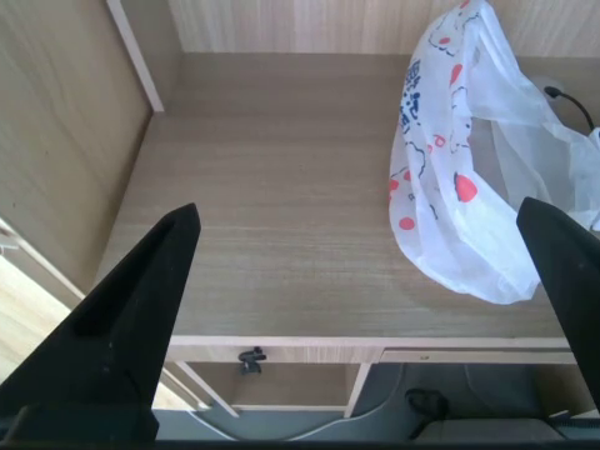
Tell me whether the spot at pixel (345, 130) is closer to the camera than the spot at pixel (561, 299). nope
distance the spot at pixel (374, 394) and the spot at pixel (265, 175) 29.8 inches
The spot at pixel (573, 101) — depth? 23.7 inches
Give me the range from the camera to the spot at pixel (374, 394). 41.3 inches
